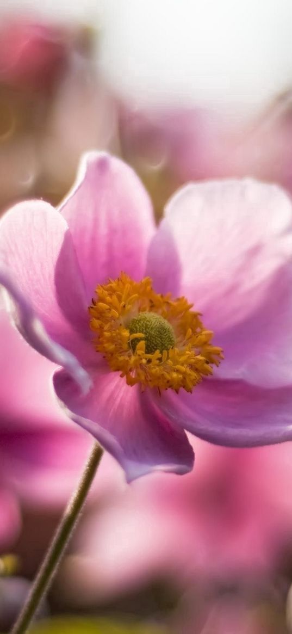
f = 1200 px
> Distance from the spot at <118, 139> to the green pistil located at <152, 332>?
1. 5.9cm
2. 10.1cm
1
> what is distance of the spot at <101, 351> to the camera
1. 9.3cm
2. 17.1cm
2
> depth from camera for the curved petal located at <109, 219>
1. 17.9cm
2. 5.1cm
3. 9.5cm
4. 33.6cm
1
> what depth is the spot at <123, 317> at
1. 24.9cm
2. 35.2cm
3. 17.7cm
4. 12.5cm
3
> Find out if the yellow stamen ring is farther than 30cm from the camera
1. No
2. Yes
1
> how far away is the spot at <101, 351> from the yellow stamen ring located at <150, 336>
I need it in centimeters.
1.0cm
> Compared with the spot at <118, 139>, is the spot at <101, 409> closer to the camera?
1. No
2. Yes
2
